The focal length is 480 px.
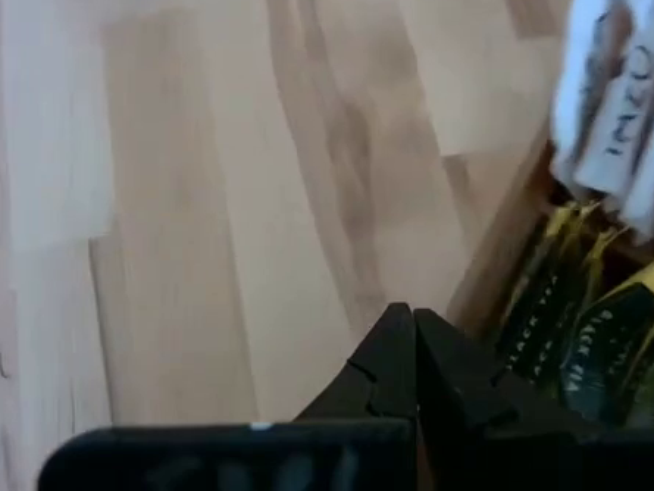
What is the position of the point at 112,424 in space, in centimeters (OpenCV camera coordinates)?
(-7.9, 6.6, 18.4)

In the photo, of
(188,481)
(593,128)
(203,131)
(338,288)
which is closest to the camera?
(188,481)

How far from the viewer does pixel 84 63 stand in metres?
0.217

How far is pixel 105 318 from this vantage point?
193mm

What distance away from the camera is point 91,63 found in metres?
0.217

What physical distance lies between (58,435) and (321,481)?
186 millimetres

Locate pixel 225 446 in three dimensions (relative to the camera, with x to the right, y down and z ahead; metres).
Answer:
(-0.007, 0.015, 0.036)

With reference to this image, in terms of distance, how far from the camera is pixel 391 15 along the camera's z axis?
0.204 meters

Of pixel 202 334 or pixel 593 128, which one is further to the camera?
pixel 202 334

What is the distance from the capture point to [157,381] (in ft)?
0.607

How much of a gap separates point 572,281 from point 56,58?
0.747ft

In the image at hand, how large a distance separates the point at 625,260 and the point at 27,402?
0.212 m

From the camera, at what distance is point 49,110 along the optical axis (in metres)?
0.214

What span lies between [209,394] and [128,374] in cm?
3.2

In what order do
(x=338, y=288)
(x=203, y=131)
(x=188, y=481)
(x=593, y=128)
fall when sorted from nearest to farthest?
(x=188, y=481), (x=593, y=128), (x=338, y=288), (x=203, y=131)

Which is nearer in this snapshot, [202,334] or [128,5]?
[202,334]

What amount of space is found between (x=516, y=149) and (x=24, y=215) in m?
0.202

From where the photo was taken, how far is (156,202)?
0.200 m

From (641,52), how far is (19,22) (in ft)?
0.818

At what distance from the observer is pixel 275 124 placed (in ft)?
0.657

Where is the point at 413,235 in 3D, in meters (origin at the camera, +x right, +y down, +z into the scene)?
(0.034, -0.004, 0.183)

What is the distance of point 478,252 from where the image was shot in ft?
0.579

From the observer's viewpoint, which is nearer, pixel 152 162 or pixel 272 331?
pixel 272 331
